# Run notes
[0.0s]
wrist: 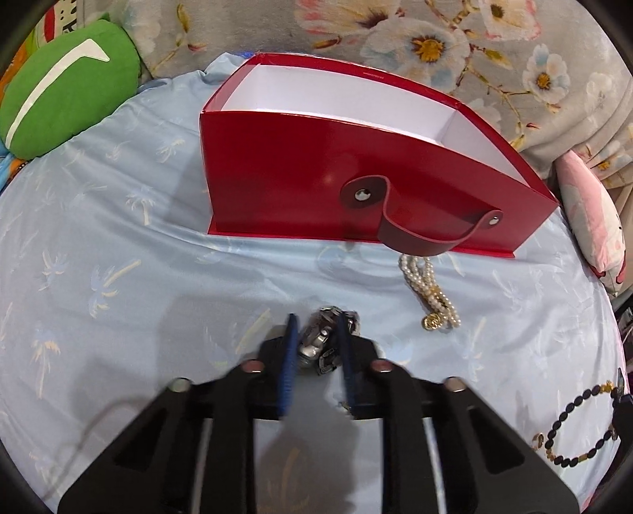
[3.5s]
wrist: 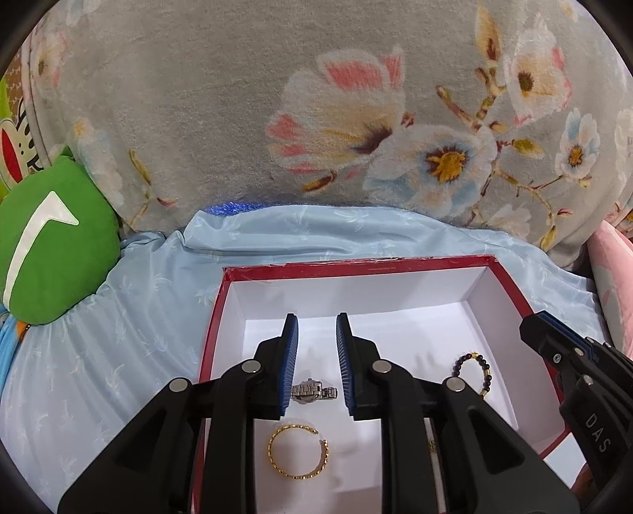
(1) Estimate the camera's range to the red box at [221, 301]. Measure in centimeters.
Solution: 21 centimetres
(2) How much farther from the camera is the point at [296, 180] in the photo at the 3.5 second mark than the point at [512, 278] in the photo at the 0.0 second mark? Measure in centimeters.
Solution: 15 centimetres
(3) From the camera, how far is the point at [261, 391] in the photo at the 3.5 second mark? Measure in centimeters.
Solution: 7 centimetres
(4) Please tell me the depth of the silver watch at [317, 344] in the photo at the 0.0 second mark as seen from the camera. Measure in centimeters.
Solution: 11 centimetres
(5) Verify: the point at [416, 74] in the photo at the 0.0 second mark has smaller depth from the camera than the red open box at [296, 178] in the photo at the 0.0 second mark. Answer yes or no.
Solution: no
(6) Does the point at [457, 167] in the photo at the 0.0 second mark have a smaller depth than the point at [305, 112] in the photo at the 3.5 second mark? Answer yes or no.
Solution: yes
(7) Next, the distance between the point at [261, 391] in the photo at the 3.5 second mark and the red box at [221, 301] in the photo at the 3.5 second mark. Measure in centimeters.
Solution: 16 centimetres
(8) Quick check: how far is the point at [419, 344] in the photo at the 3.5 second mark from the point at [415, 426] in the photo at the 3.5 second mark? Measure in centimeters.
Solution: 24 centimetres
